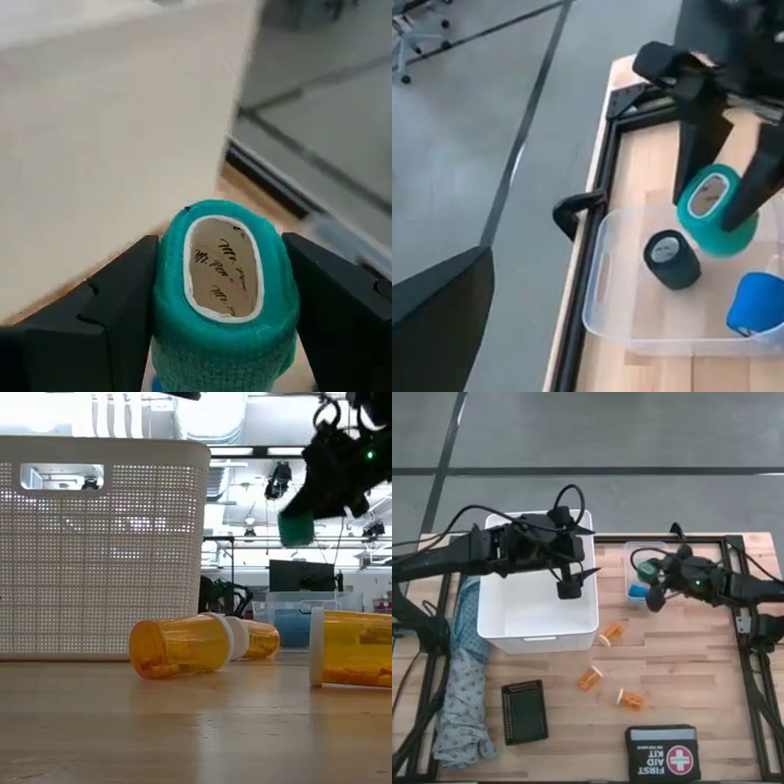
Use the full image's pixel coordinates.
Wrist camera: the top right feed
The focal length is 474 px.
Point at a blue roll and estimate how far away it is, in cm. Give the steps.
Position in the image: (758, 306)
Endpoints: (752, 332), (772, 274)
Apparent size = √((772 − 752)² + (332 − 274)²) = 61 px
Actual size ≈ 5.4 cm
Depth = focal length × actual size ÷ apparent size = 474 × 5.4 ÷ 61 = 42.0 cm
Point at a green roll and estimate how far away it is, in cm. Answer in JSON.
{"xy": [711, 207], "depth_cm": 30.7}
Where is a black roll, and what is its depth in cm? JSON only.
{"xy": [671, 260], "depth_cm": 46.9}
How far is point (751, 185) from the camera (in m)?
0.281
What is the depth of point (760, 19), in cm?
25.4
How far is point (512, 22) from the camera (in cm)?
315.8
